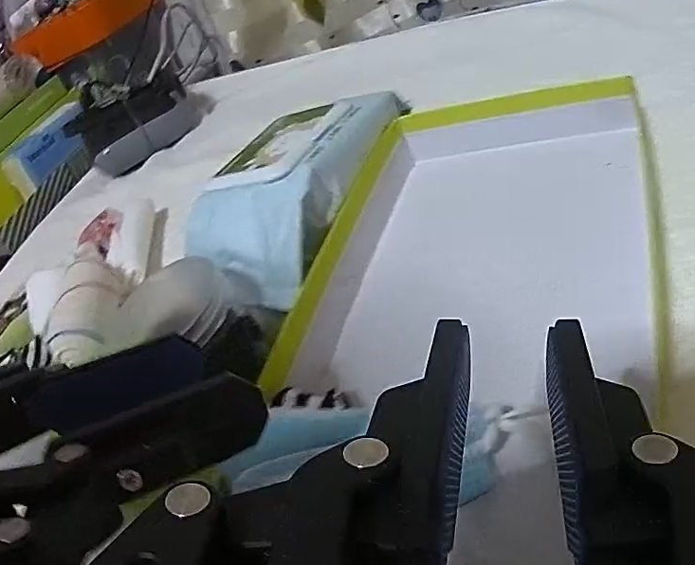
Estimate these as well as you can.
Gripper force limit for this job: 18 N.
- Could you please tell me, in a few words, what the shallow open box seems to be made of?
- Cardboard or paperboard
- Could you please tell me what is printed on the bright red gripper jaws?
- The gripper jaws are actually black, not bright red.
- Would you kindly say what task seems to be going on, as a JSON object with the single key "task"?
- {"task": "moving items into or out of a shallow open box with a gripper"}
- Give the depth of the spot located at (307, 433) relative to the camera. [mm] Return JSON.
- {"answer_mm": 183}
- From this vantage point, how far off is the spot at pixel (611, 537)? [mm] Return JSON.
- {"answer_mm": 66}
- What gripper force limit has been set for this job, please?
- The gripper force limit is set to 18 N.
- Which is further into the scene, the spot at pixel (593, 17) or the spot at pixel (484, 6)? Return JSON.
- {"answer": "spot at pixel (484, 6)"}
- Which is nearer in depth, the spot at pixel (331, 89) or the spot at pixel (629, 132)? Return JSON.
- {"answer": "spot at pixel (629, 132)"}
